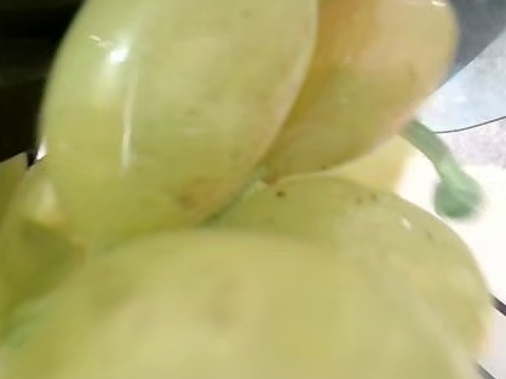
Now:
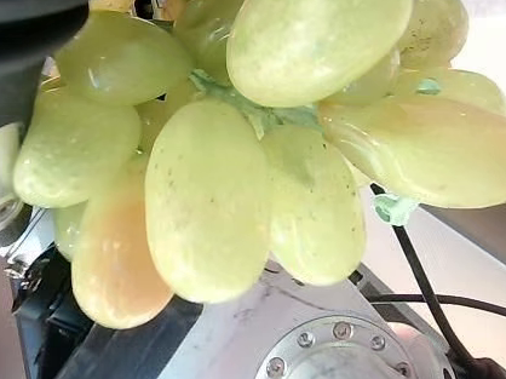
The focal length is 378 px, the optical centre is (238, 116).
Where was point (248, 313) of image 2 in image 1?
out of view
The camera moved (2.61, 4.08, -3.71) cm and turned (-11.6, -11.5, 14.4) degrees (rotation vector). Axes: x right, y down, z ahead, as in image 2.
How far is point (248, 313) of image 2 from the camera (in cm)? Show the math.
In image 1: out of view, so can't triangulate
Depth by eye ≈ 15.5 cm
